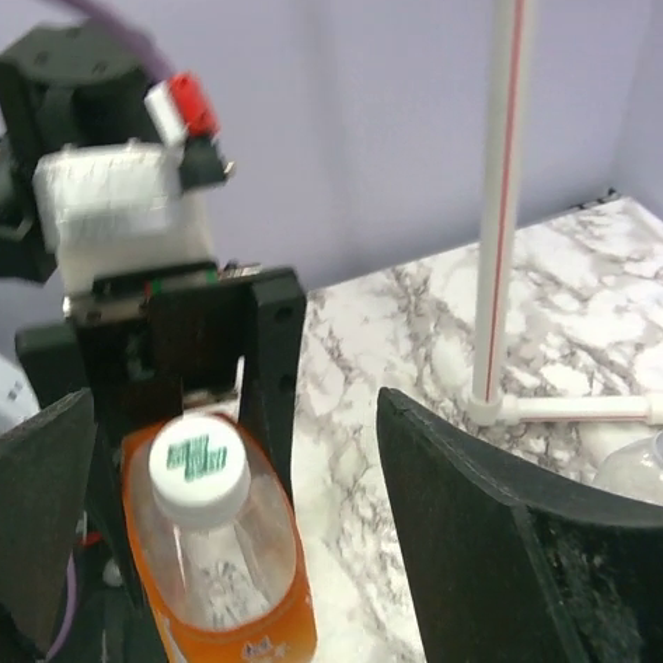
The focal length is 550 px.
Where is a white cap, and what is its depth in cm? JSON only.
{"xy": [199, 470], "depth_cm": 16.3}
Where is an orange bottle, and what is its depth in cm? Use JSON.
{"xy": [215, 540], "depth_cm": 18.5}
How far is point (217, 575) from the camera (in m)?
0.185
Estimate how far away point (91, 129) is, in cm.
22.3
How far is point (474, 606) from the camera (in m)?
0.080
